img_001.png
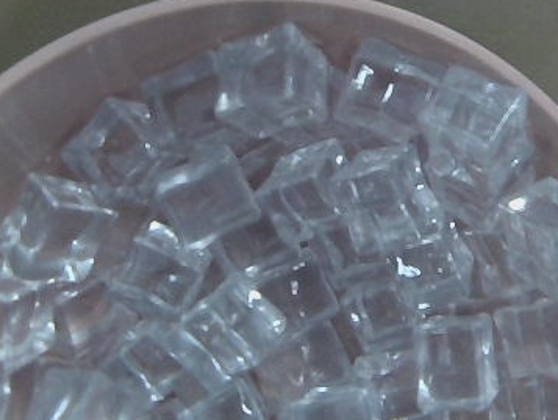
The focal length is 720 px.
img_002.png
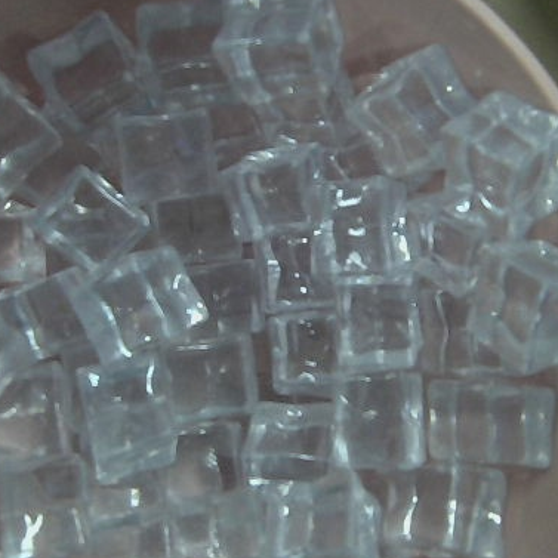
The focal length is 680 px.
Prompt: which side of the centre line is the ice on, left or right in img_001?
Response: Right

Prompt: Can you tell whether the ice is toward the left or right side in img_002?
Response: Right

